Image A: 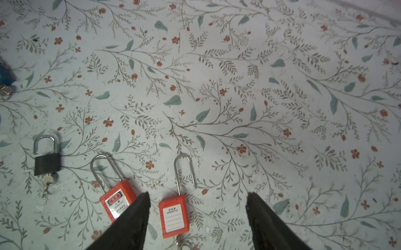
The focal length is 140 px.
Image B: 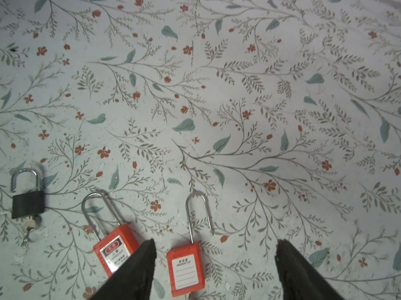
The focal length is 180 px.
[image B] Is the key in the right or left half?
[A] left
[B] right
A
